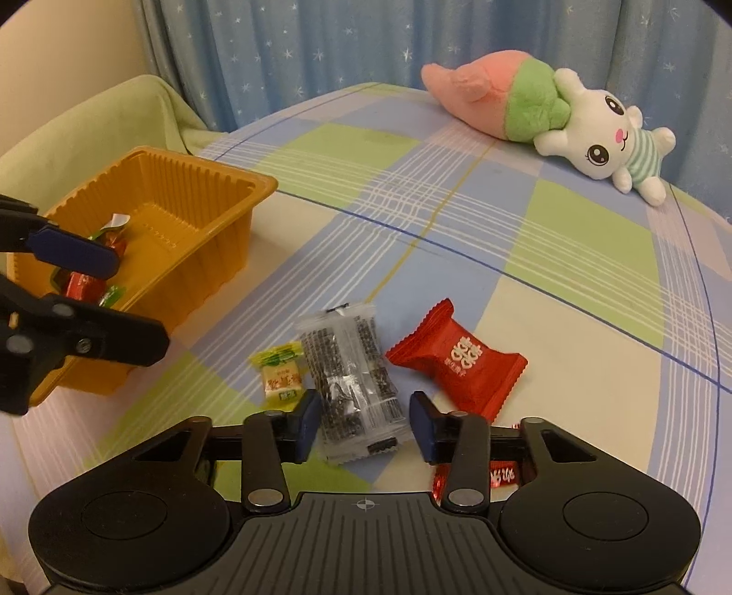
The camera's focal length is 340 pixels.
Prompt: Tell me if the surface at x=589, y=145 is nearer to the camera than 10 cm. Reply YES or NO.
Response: NO

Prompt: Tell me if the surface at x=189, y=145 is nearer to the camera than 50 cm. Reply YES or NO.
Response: NO

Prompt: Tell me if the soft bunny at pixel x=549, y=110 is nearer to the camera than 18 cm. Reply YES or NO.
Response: NO

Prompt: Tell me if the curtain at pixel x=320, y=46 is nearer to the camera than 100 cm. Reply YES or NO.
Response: YES

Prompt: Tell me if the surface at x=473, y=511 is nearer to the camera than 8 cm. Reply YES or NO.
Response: YES

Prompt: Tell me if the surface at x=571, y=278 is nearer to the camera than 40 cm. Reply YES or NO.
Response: YES

